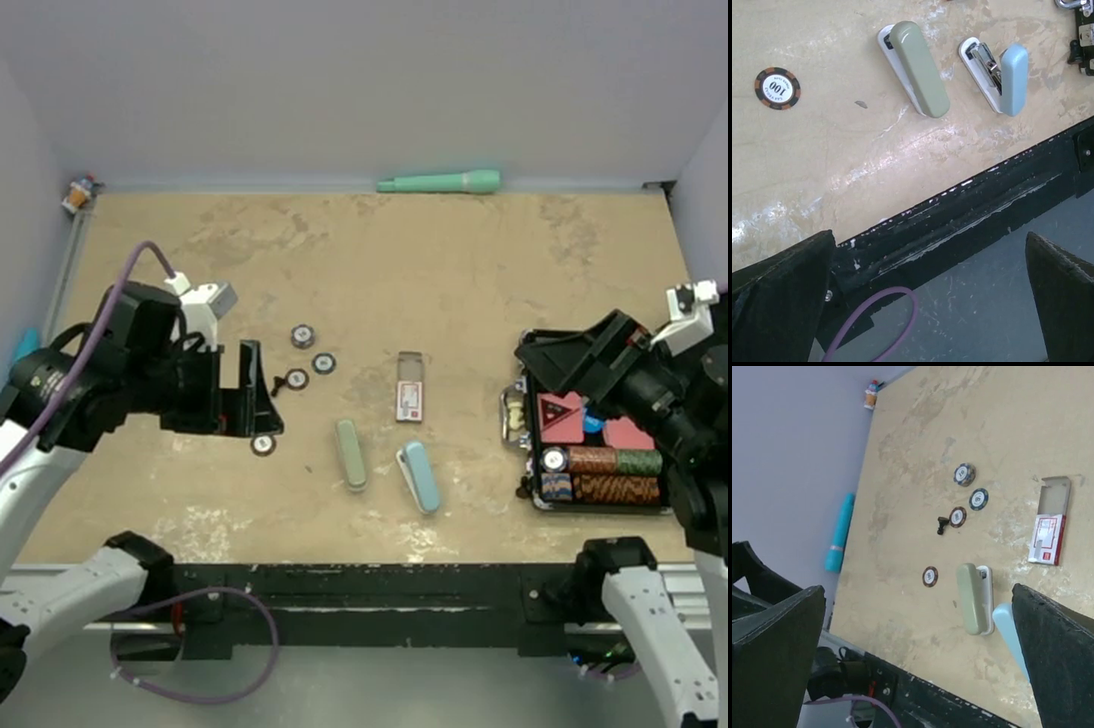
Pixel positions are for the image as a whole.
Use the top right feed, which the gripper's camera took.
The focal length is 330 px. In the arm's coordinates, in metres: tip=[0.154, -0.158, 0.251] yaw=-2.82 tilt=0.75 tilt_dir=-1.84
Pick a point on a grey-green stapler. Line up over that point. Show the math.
Grey-green stapler: at (920, 68)
Where the gripper would land: (835, 157)
Offset right in the picture: about 0.081 m
Offset up in the picture: about 0.093 m
Picture right, in the arm's axes = (cos(yaw), sin(yaw)) = (cos(-2.82), sin(-2.82)) = (-0.949, -0.316)
Picture up, in the arm's axes = (-sin(yaw), cos(yaw)) = (0.316, -0.949)
Move = offset right * picture right + offset up * picture up = 0.081 * (-0.949, -0.316) + 0.093 * (0.316, -0.949) = (-0.047, -0.114) m
Target = tip + move = (0.154, -0.158) + (-0.047, -0.114) = (0.107, -0.272) m
Length of the move = sqrt((-0.047)^2 + (-0.114)^2) = 0.123 m
Lined up already (within 0.02 m)? 0.123 >= 0.02, so no
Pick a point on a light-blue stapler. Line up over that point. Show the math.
Light-blue stapler: at (1004, 75)
Where the gripper would land: (835, 157)
Offset right in the picture: about 0.172 m
Offset up in the picture: about 0.090 m
Picture right, in the arm's axes = (cos(yaw), sin(yaw)) = (cos(-2.82), sin(-2.82)) = (-0.949, -0.316)
Picture up, in the arm's axes = (-sin(yaw), cos(yaw)) = (0.316, -0.949)
Move = offset right * picture right + offset up * picture up = 0.172 * (-0.949, -0.316) + 0.090 * (0.316, -0.949) = (-0.135, -0.140) m
Target = tip + move = (0.154, -0.158) + (-0.135, -0.140) = (0.019, -0.298) m
Length of the move = sqrt((-0.135)^2 + (-0.140)^2) = 0.194 m
Lined up already (within 0.02 m)? 0.194 >= 0.02, so no
